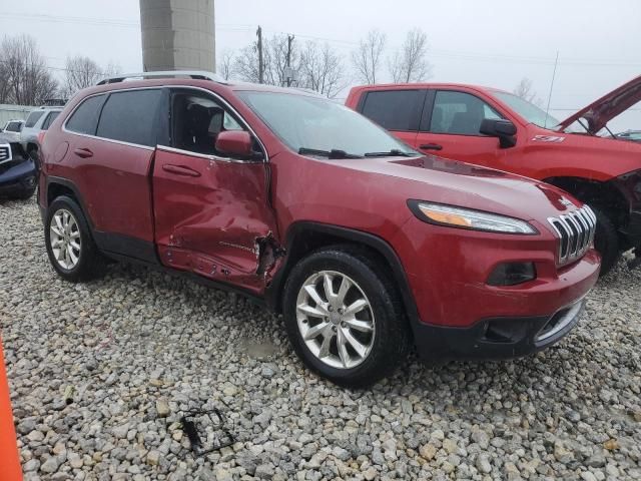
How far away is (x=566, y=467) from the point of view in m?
2.29

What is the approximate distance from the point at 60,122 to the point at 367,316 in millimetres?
3370

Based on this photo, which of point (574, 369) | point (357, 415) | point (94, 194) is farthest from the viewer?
point (94, 194)

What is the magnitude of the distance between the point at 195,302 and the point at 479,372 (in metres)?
2.20

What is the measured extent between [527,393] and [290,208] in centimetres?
171

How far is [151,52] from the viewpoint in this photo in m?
25.3

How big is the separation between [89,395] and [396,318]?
1.71 m

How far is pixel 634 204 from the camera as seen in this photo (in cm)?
417

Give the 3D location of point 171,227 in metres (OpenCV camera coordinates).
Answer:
(-1.02, -0.09, 3.38)

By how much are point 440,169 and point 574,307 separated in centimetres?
106

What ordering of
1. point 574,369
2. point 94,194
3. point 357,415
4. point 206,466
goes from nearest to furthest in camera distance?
point 206,466 → point 357,415 → point 574,369 → point 94,194

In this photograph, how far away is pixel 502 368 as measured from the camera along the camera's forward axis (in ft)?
10.0

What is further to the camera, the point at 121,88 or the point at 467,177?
the point at 121,88

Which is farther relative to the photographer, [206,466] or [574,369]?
[574,369]

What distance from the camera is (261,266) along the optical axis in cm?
300

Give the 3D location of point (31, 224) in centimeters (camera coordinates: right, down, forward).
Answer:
(-393, -21, 670)

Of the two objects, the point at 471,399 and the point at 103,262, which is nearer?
the point at 471,399

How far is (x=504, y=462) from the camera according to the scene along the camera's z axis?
2.31m

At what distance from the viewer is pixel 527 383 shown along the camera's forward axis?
292cm

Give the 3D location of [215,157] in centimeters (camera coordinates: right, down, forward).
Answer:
(-66, -52, 313)

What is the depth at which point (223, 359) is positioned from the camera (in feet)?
10.3

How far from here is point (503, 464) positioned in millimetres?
2297

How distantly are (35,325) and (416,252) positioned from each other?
9.19 feet
